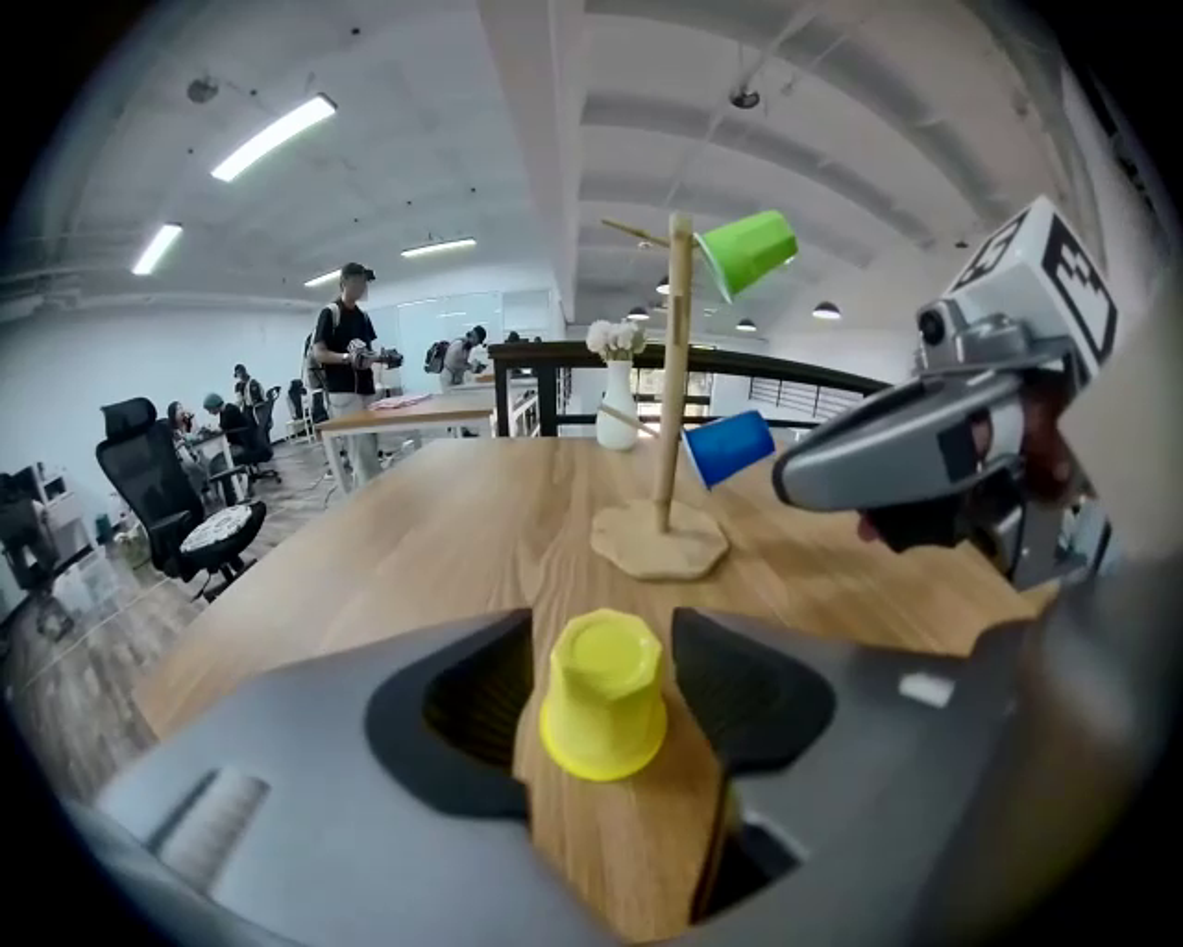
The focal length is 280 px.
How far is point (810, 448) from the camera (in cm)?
9.5
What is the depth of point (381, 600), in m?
0.208
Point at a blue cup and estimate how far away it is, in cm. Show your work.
Location: (729, 444)
Opposite edges: (718, 421), (742, 469)
Apparent span = sqrt((742 - 718)^2 + (469 - 421)^2) = 54 px
True span: about 5.1 cm
Depth = focal length * true span / apparent span = 280 * 5.1 / 54 = 26.4 cm
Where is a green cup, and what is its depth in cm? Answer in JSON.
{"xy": [749, 248], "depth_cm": 17.6}
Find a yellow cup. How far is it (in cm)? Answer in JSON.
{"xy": [601, 722], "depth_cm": 10.8}
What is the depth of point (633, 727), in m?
0.107
